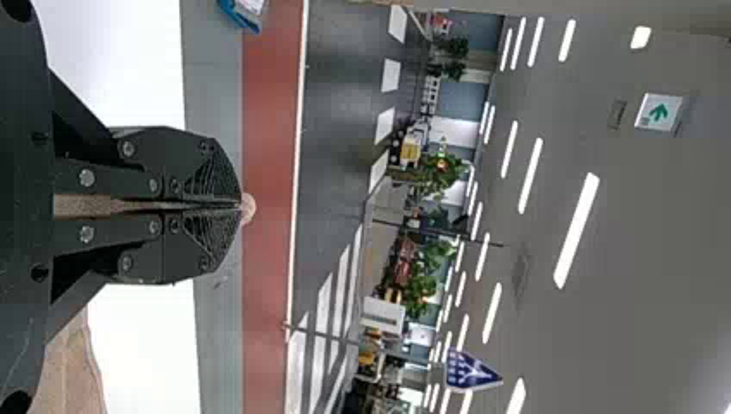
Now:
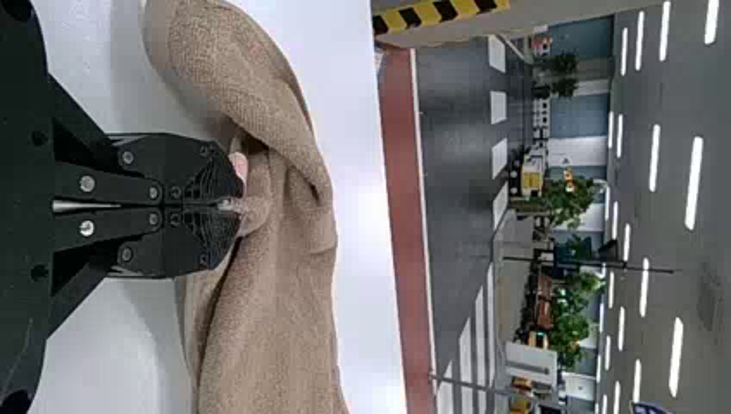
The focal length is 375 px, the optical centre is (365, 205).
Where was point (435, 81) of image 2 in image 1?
[327, 37]
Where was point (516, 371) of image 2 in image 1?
[369, 322]
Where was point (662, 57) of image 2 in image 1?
[530, 64]
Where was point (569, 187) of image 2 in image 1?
[441, 163]
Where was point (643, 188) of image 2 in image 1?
[497, 174]
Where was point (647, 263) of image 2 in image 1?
[488, 236]
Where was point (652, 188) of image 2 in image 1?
[503, 175]
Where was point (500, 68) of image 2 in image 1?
[399, 37]
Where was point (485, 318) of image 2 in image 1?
[348, 274]
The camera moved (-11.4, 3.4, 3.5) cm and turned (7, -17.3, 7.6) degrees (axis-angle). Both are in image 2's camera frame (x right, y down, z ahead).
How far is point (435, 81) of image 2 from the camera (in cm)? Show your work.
Same point in image 1: (327, 37)
Lens distortion: small
With the camera's turn undone = (327, 37) rotated by (-7, 17.3, -7.6) degrees = (422, 87)
Shift in x = 422 - 435 = -13 px
Pixels from centre = 422 - 365 = 57 px
Depth = (focal length * move right - pixels from centre * move ahead) / shift = (375 * (-11.4) - 57 * 3.5) / (-13) = (-4275 - 199.5) / (-13) = -4474.5 / (-13) = 344.2 cm
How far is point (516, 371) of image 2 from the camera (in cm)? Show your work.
Same point in image 1: (369, 322)
Lens distortion: small
With the camera's turn undone = (369, 322) rotated by (-7, 17.3, -7.6) degrees = (510, 374)
Shift in x = 510 - 516 = -6 px, too small to triangulate
Depth by eye ~ 692.8 cm
